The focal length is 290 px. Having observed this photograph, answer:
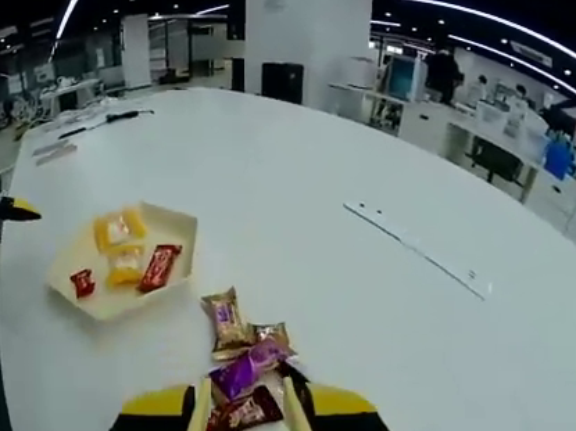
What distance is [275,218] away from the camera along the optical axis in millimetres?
471

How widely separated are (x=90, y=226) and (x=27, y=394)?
0.861 ft

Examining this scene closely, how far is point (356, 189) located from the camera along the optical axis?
1.957ft

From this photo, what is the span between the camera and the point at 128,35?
15.638ft

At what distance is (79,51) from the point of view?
429.8cm

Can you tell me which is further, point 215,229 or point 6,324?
point 215,229

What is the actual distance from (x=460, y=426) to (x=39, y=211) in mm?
760

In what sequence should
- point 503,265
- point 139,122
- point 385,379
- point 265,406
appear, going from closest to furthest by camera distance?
1. point 265,406
2. point 385,379
3. point 503,265
4. point 139,122

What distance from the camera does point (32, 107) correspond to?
12.904ft

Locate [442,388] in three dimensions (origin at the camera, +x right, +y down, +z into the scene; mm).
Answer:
(170, 172, 238)

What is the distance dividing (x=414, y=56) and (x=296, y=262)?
526.2 cm

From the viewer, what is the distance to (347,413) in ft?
0.250

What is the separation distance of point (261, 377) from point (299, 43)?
3102 mm

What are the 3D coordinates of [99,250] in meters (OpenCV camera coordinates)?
(-0.266, 0.042, 0.351)

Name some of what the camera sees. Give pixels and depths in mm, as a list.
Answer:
- white worktop [408, 326]: 308 mm
- purple wrapped sweet [244, 373]: 223 mm
- beige hexagonal tray [175, 221]: 397 mm

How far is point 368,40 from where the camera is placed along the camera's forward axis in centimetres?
303.8

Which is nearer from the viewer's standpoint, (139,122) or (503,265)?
(503,265)

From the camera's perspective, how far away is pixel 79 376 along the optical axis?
0.659 ft
